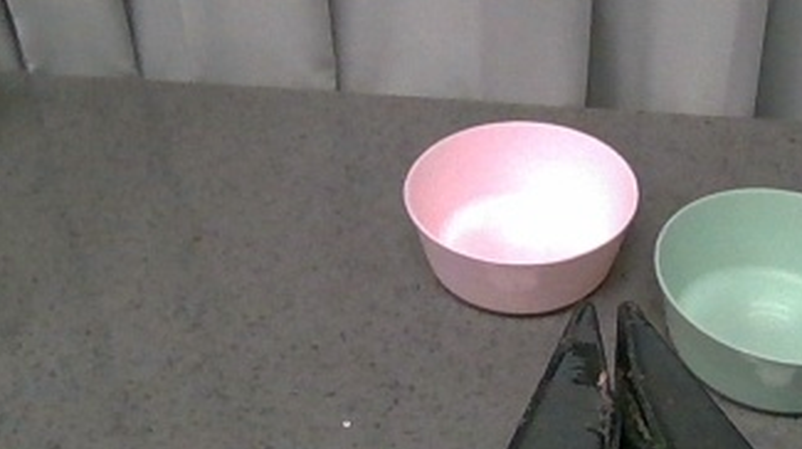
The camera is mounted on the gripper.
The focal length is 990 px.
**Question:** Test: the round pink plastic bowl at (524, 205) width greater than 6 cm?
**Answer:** Yes

